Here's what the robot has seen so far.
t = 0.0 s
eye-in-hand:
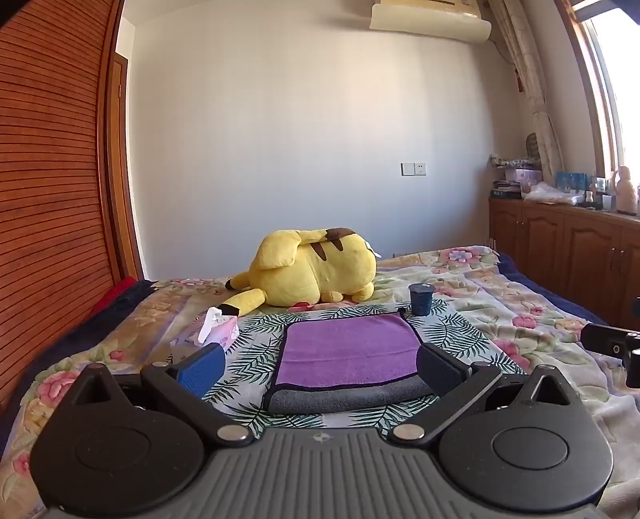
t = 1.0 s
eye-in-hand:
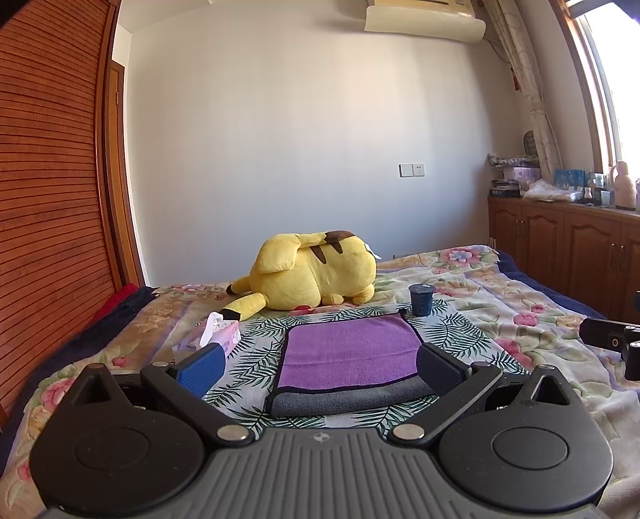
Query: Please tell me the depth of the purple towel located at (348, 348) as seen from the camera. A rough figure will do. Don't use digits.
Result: fifty-seven centimetres
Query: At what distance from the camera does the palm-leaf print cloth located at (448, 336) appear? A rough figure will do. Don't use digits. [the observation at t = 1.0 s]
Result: fifty-eight centimetres
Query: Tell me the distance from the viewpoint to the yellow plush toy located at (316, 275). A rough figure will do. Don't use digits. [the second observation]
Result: eighty-five centimetres
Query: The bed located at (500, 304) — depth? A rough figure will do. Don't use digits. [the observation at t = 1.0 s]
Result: seventy-two centimetres
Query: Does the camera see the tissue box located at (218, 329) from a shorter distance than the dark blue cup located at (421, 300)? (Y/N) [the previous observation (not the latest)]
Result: Y
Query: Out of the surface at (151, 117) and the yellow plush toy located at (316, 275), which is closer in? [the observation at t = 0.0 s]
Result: the yellow plush toy located at (316, 275)
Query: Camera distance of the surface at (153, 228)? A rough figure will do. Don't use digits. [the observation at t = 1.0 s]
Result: one hundred seventy-seven centimetres
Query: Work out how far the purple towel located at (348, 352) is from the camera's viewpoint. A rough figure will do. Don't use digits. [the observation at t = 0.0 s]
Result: fifty-five centimetres
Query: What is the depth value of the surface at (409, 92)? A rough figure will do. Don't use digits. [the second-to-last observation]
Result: one hundred sixty centimetres
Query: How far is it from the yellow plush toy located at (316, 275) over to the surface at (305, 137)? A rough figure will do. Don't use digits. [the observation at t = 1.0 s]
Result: one hundred eighteen centimetres
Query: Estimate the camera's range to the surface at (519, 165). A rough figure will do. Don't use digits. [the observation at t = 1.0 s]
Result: one hundred fifty centimetres
